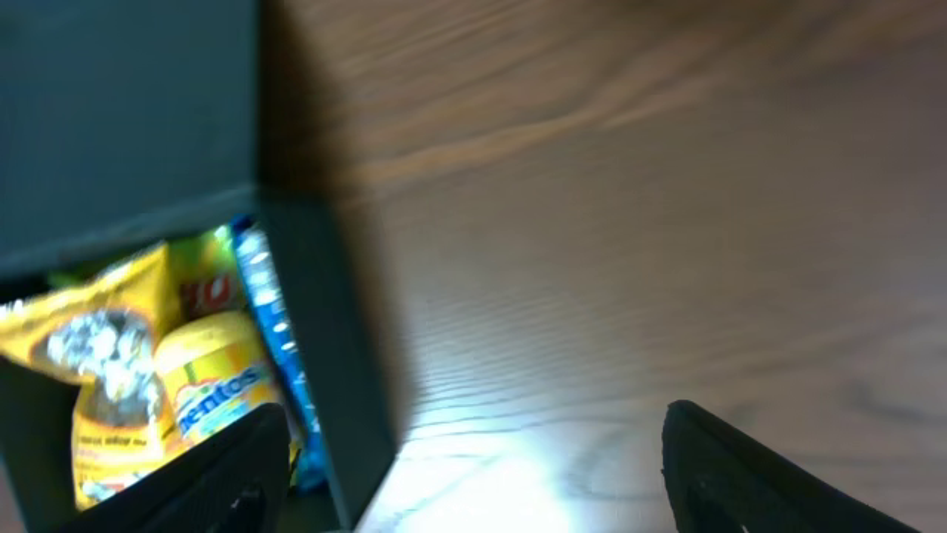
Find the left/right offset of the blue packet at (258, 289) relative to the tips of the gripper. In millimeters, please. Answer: Left: 122 millimeters
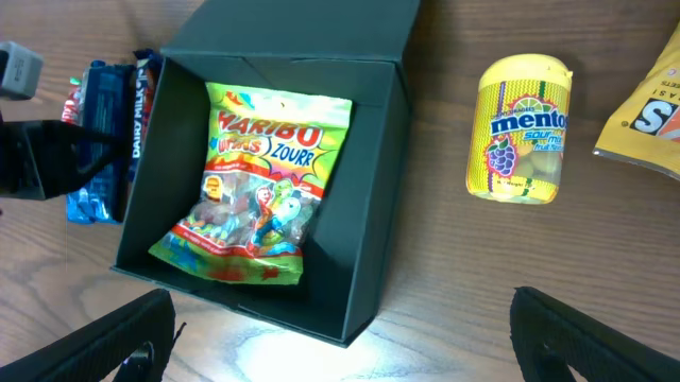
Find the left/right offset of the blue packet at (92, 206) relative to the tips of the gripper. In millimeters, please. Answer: Left: 257 millimeters
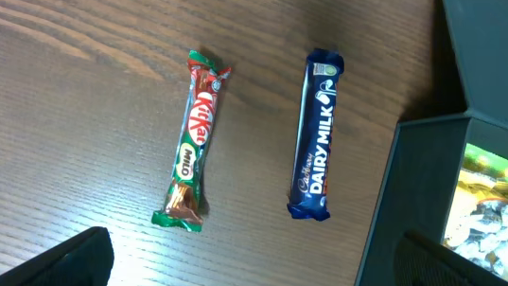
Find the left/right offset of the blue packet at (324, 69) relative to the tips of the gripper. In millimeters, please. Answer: Right: 62 millimeters
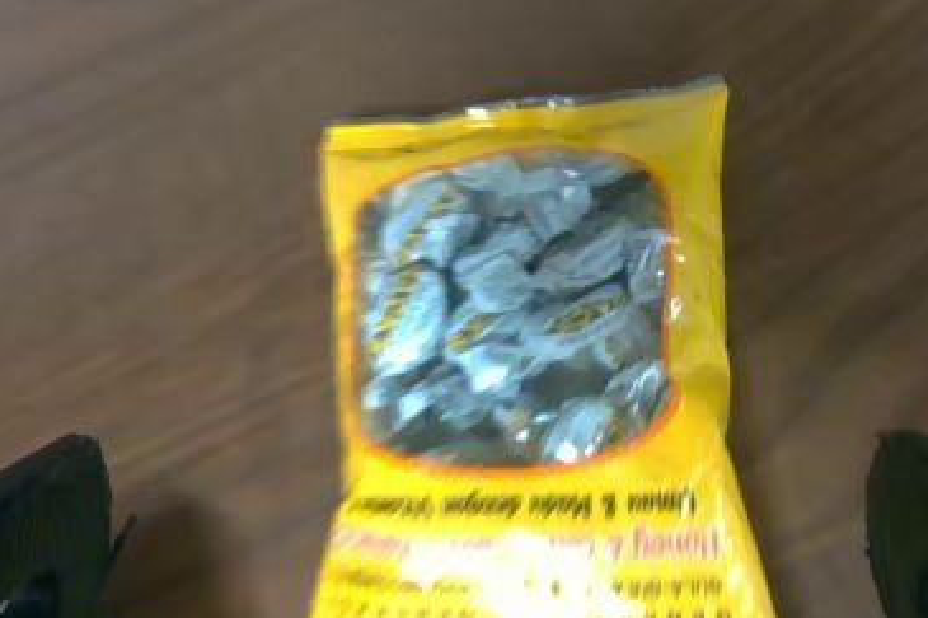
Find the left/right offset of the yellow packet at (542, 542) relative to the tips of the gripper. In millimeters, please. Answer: Right: 14 millimeters
